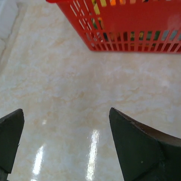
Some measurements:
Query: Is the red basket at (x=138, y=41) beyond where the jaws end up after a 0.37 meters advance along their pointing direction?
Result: nope
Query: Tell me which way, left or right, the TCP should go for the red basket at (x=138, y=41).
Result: To reach the red basket at (x=138, y=41), the hand has to go right.
